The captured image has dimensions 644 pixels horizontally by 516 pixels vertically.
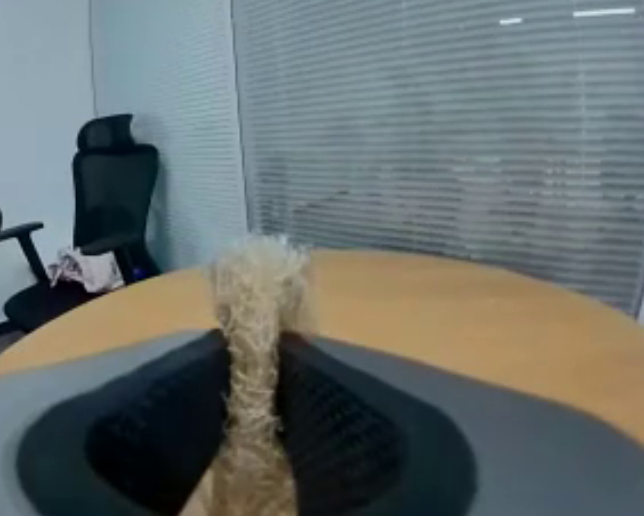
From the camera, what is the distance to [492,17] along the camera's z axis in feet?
1.966

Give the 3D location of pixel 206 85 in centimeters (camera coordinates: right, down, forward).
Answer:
(-40.1, -59.9, 106.2)

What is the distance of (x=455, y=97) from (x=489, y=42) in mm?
142

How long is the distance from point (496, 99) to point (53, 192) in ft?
6.672

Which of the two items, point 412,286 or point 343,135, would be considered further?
point 343,135

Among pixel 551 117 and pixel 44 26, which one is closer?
pixel 551 117

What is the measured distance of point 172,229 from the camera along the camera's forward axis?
145.2 cm

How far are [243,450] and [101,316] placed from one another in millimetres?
585

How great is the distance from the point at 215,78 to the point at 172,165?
1.469ft

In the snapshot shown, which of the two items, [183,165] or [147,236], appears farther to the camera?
[147,236]

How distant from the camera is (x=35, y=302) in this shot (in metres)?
1.116

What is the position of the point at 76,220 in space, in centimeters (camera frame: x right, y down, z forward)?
(-115.6, -12.5, 139.3)

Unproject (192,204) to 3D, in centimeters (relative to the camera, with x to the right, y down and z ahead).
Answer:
(-51.6, -20.2, 131.5)

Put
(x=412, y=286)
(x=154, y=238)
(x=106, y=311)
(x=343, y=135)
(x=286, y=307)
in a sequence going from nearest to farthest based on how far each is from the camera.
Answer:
1. (x=286, y=307)
2. (x=106, y=311)
3. (x=412, y=286)
4. (x=343, y=135)
5. (x=154, y=238)

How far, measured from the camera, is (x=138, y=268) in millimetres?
1335

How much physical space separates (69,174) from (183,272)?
1407 millimetres

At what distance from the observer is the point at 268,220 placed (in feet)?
3.705

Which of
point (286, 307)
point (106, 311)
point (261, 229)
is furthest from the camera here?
point (261, 229)

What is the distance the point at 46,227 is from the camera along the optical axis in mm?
1544

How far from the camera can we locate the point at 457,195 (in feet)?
2.598

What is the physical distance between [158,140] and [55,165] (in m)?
0.770

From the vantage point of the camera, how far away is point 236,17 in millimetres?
906

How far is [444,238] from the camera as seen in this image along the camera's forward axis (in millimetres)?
846
